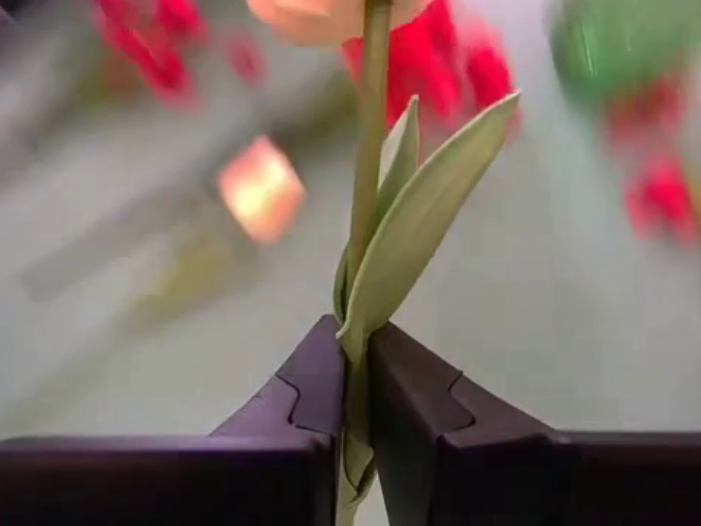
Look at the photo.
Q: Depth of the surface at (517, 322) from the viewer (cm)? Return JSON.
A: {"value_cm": 24.9}
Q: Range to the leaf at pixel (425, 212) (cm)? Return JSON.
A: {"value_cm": 10.1}
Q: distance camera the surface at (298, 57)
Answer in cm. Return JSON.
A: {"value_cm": 34.0}
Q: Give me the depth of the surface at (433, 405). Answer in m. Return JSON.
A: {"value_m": 0.067}
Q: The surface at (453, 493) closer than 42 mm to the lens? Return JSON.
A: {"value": false}
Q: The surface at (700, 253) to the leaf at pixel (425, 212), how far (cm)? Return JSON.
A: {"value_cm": 21.0}
